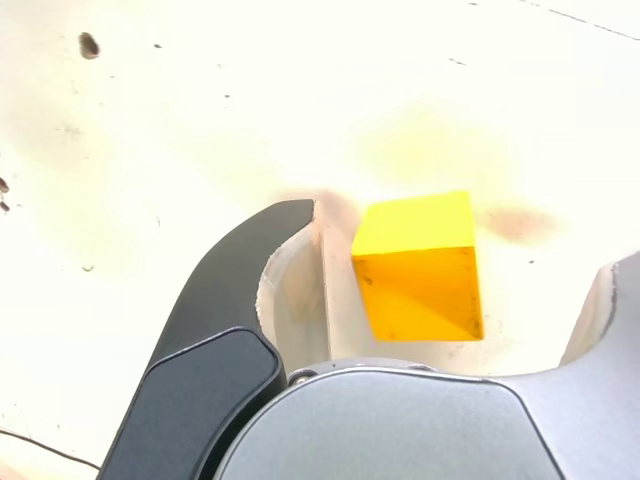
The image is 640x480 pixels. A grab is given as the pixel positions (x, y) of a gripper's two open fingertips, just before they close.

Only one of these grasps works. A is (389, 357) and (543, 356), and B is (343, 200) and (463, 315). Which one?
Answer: B

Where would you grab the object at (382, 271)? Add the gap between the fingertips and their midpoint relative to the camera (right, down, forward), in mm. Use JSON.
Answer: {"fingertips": [[343, 191], [499, 305]], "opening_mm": 81, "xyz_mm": [43, 4, 158]}

